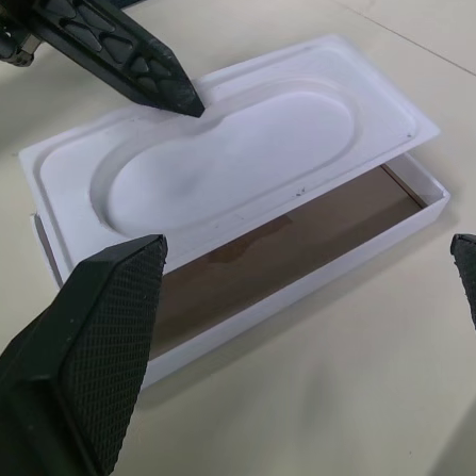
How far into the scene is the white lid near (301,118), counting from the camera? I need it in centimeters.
18.8 centimeters
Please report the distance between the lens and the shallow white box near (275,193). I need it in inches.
6.4 inches
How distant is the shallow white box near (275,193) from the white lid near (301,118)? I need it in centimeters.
4.5 centimeters
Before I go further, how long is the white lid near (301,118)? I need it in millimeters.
158 millimeters
